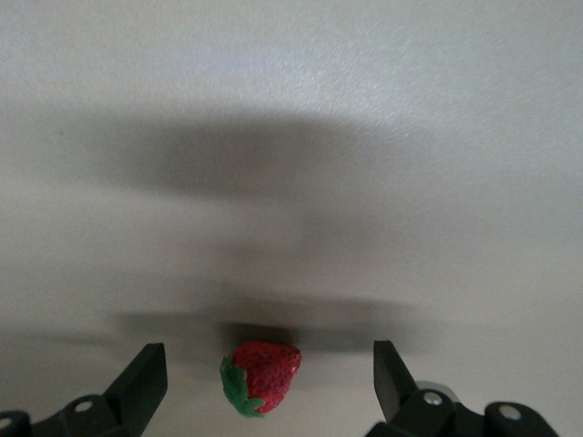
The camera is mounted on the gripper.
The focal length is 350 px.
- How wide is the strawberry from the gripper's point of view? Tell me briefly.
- roughly 4 cm
